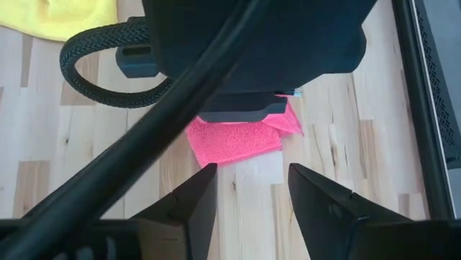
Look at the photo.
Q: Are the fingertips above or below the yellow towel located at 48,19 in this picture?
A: Below
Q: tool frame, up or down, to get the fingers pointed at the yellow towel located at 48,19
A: Up
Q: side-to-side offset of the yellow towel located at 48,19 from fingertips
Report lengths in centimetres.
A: 26.9 centimetres left
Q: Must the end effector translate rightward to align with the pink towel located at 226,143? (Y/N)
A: N
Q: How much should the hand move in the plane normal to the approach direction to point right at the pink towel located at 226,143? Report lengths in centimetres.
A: 1.8 centimetres left / 7.6 centimetres down
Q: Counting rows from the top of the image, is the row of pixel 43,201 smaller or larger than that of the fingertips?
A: Larger
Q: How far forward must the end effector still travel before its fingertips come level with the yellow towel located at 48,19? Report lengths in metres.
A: About 0.265 metres
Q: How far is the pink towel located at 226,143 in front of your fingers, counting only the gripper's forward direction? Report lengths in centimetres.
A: About 21.0 centimetres
